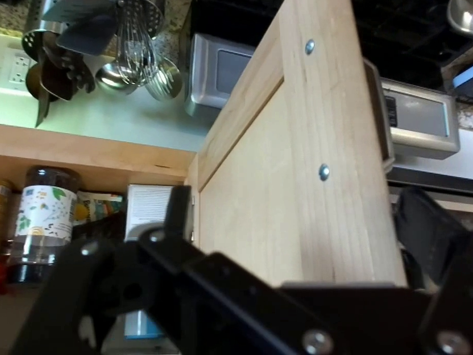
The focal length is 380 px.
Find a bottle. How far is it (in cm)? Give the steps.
Pixel: (48, 197)
Edges: (33, 282), (55, 167)
Span in the image = √((55 − 33)² + (282 − 167)²) = 117 px
Real span ≈ 14.3 cm
Distance = focal length × real span ÷ span in the image = 380 × 14.3 ÷ 117 = 46.4 cm
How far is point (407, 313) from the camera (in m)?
0.087
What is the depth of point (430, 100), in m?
1.035
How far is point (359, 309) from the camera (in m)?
0.089
